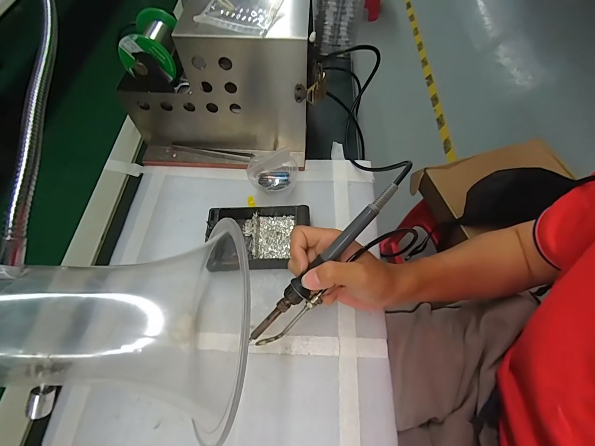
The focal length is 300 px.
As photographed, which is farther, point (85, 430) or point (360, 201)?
point (360, 201)

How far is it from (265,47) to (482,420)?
51.5 centimetres

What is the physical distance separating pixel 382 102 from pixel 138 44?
1.523m

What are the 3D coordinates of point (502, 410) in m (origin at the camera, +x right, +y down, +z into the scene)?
(0.257, 0.235, 0.372)

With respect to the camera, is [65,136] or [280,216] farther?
[65,136]

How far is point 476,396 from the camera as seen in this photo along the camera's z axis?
0.382 m

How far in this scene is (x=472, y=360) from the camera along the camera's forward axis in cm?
39.1

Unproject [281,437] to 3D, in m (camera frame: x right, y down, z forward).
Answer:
(-0.015, 0.205, 0.284)

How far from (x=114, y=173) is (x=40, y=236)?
109.0cm

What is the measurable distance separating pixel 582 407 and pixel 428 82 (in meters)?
1.704

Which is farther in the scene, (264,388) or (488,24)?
(488,24)

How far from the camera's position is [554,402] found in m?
0.263

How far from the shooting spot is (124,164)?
45.6 cm

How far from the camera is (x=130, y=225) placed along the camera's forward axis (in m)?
0.411

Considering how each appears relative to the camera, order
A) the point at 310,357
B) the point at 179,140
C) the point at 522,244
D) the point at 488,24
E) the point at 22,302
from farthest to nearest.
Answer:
the point at 488,24, the point at 179,140, the point at 522,244, the point at 310,357, the point at 22,302

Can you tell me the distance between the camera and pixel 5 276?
186 millimetres

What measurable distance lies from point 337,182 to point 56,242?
52.34 inches

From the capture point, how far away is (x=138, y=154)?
454 mm

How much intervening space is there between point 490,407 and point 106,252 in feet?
1.747

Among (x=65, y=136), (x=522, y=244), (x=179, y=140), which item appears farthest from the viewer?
(x=65, y=136)

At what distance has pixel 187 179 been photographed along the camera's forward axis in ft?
1.429

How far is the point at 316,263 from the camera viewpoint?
28.1 cm

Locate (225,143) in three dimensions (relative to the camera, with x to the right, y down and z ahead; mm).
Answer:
(-107, -118, 442)
